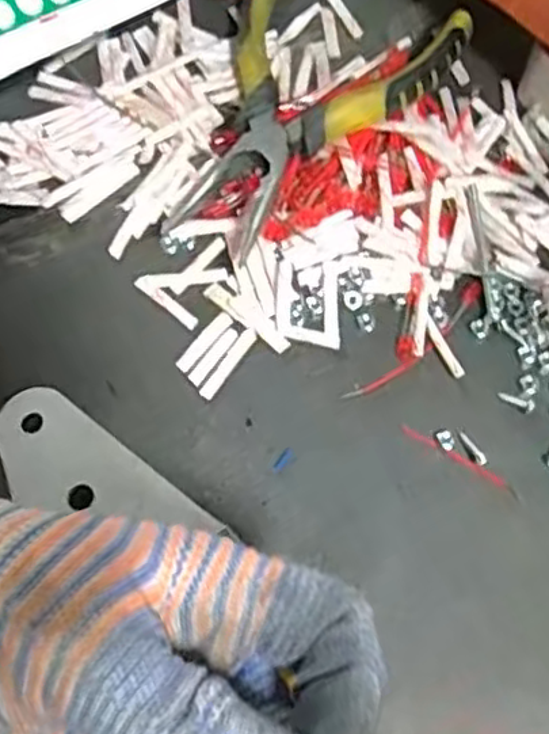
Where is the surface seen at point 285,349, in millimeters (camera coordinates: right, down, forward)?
(5, -6, 315)

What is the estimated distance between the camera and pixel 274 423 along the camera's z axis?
303mm

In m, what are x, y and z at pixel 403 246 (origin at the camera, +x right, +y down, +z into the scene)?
(0.052, -0.047, 0.323)

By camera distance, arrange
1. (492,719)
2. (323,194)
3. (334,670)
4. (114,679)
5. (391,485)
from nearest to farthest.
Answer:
(114,679), (334,670), (492,719), (391,485), (323,194)

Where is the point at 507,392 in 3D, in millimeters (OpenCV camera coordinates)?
(90, 10, 305)

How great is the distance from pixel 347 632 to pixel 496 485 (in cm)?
12.9

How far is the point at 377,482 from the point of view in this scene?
294 mm

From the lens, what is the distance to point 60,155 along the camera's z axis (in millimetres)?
353

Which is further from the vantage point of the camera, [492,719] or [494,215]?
[494,215]

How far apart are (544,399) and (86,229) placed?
0.643ft

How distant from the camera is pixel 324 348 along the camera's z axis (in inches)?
12.36

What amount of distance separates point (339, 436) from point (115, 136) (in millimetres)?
163

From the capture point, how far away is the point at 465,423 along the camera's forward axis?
0.301 meters

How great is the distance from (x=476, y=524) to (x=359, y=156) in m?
0.158

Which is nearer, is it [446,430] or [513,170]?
[446,430]

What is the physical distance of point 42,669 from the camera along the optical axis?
0.496 ft

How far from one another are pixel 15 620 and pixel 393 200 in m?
0.233

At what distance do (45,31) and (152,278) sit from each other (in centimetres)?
10.5

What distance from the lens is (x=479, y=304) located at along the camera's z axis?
0.318 meters

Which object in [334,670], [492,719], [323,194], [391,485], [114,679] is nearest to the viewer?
[114,679]

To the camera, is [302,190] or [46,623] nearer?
[46,623]

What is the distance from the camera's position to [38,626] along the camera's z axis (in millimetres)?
153

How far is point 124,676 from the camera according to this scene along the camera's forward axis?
15.2cm
